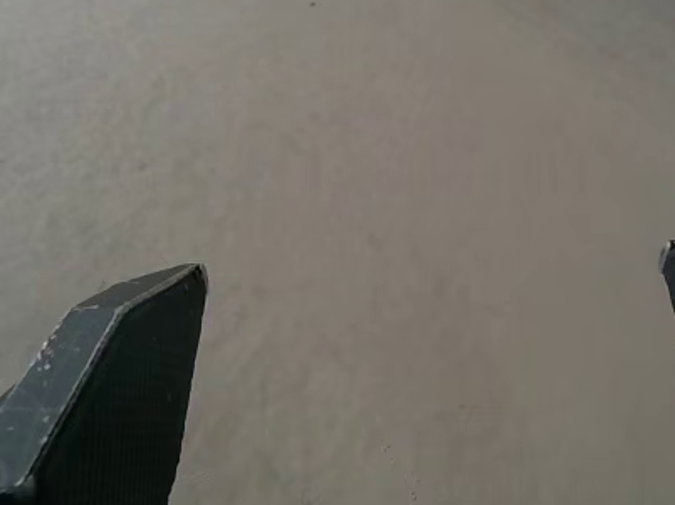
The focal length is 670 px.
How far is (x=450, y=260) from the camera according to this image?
165mm

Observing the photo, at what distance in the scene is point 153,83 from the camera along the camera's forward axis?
18.1cm

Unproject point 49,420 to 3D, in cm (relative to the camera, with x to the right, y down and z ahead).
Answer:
(-2.7, 1.6, 6.3)

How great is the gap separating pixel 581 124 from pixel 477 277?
0.075m

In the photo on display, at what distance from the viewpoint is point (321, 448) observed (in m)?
0.133

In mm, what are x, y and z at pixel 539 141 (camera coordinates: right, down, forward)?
(61, -33, 196)

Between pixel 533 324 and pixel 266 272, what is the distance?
6.5cm

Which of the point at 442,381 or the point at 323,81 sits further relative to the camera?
the point at 323,81

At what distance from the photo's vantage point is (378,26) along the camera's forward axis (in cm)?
21.3

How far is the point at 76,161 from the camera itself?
162 millimetres

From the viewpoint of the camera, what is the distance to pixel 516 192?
0.182m

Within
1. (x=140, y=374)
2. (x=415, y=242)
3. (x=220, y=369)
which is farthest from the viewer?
(x=415, y=242)

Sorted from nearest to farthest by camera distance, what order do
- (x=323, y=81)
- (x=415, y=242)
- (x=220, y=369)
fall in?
1. (x=220, y=369)
2. (x=415, y=242)
3. (x=323, y=81)

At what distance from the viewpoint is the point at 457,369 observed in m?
0.148

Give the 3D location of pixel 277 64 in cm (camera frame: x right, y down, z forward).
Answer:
(-1.7, -5.5, 19.4)

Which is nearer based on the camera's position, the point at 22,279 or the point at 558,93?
the point at 22,279

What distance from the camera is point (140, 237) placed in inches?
6.02

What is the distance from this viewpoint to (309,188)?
0.170 m

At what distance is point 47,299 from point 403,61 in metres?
0.125

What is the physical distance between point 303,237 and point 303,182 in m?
0.018

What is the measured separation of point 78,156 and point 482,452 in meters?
0.116

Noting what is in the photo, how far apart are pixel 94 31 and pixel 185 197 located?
0.209ft
